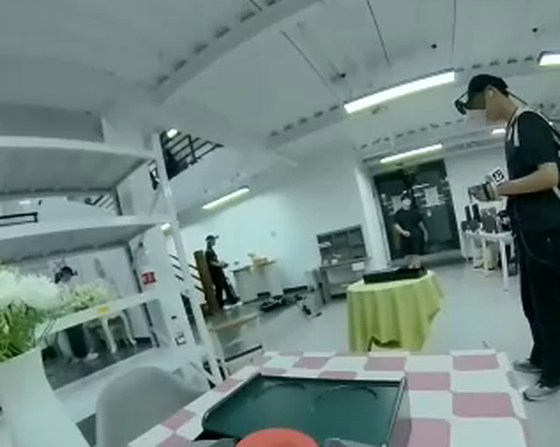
So how far is the box at (x=302, y=403) from the point at (x=295, y=103) (meters)? Roughly is fine.
=> 3.8
Okay, the point at (x=112, y=258) versus the point at (x=288, y=333): which one's closer to the camera?
=> point at (x=288, y=333)
How far away does the box at (x=302, y=403) sit from the point where this was shot (meters)? Roughly is fine.
=> 0.3
Could you check if the point at (x=143, y=345) is closer to the camera than 6 m?
=> Yes.
Between the point at (x=317, y=138) and the point at (x=295, y=103), which is at greater depth?
=> point at (x=317, y=138)
